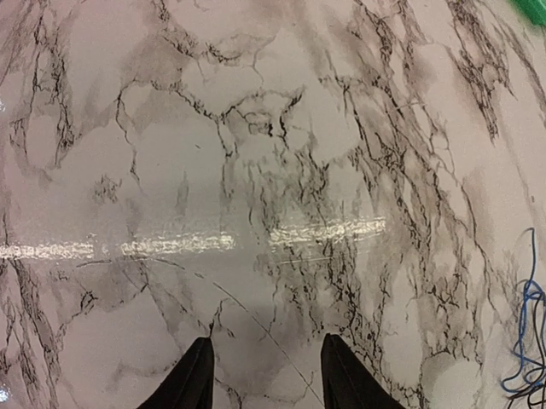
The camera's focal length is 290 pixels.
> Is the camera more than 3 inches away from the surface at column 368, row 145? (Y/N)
Y
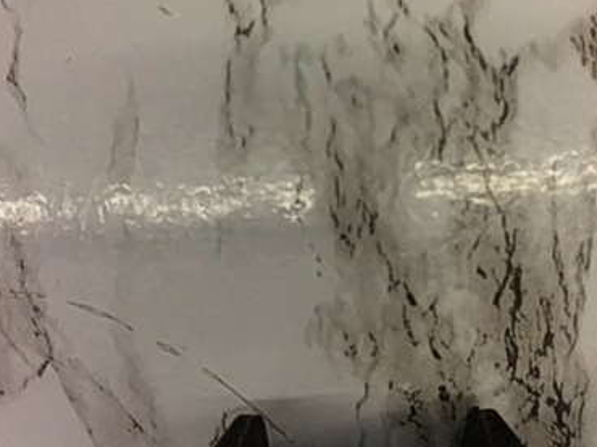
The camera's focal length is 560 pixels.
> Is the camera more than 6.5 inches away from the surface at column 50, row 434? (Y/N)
N
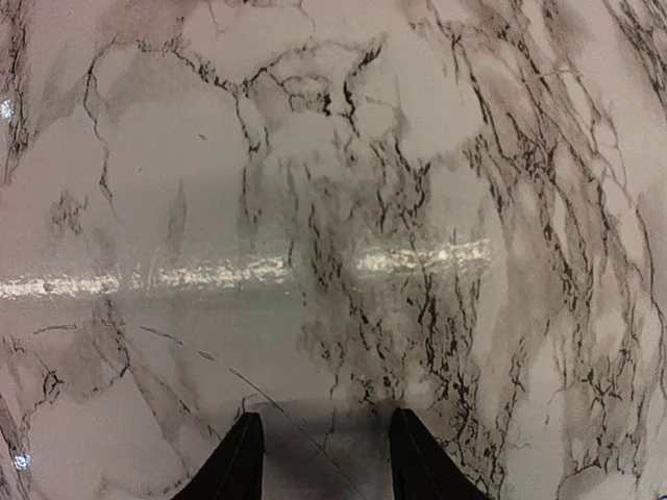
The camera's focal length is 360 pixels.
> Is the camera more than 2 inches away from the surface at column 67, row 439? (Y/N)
Y
